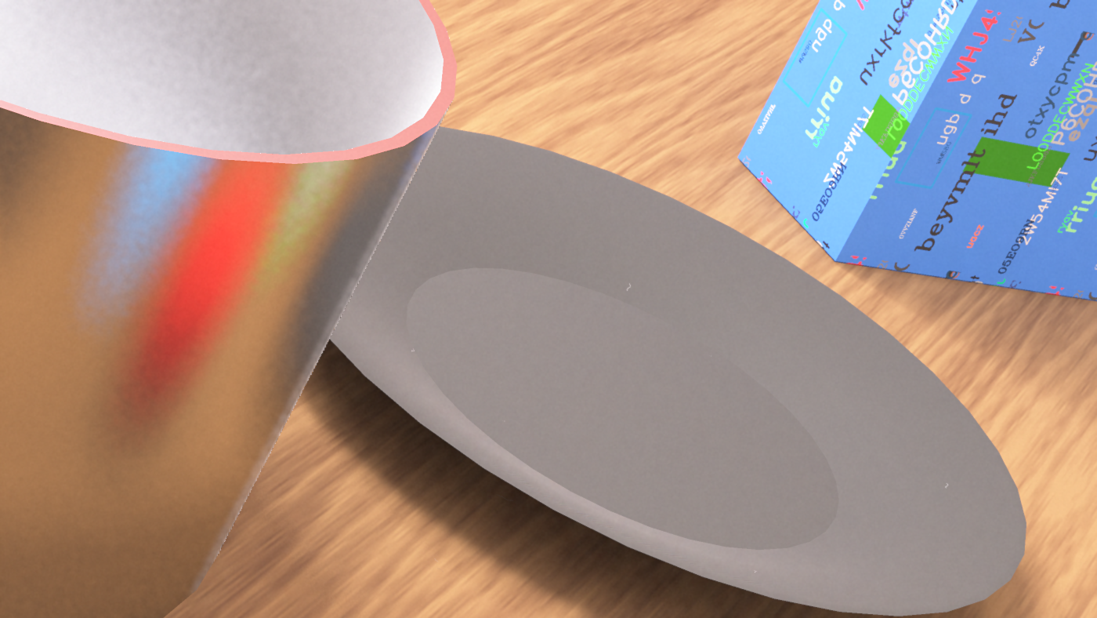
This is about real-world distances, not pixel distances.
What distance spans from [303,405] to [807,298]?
19.3cm

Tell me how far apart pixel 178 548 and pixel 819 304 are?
30.6 centimetres

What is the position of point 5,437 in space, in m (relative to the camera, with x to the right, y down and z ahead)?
(-0.098, 0.023, 0.625)

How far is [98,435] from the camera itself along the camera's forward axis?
63.6 centimetres

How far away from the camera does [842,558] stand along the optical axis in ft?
2.746

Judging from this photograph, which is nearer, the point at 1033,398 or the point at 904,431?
the point at 904,431

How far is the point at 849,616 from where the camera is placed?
0.832 m

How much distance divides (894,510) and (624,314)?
0.309 feet

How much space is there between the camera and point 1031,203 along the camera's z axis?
1.054 m

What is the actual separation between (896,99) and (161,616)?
1.262ft

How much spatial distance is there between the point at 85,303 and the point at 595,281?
1.060 feet

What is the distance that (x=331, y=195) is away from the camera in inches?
25.08

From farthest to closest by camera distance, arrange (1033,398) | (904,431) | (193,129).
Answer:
(1033,398)
(904,431)
(193,129)

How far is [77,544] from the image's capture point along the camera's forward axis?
0.652 m

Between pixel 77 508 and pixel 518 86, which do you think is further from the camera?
pixel 518 86

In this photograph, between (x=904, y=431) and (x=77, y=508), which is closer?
(x=77, y=508)

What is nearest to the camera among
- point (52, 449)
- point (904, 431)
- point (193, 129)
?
point (52, 449)

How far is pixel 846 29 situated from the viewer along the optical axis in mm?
1033

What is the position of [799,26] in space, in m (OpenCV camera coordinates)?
(0.087, -0.098, 1.206)

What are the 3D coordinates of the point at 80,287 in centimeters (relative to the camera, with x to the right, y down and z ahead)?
(-8.3, -0.4, 61.2)

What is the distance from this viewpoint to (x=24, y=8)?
78.4 cm

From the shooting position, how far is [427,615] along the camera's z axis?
74.4cm

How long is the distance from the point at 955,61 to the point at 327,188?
402 mm
